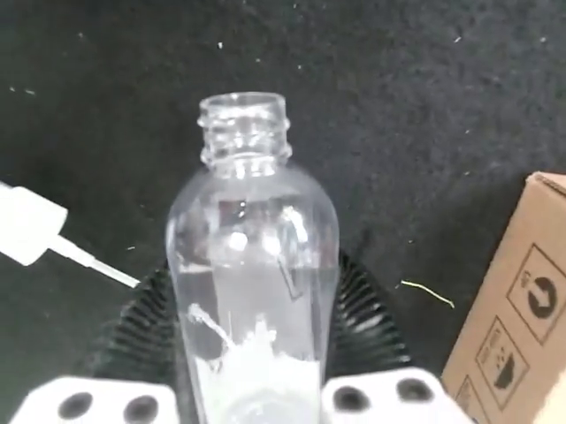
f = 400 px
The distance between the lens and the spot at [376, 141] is 134 millimeters.
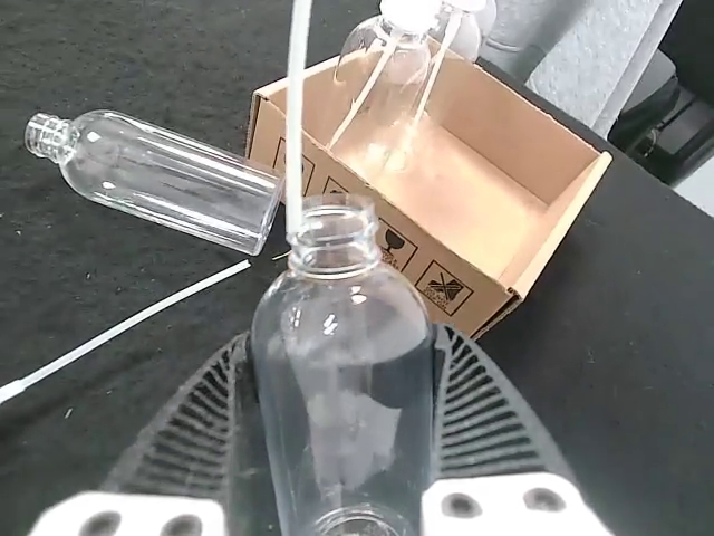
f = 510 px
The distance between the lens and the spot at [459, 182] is 328 millimeters.
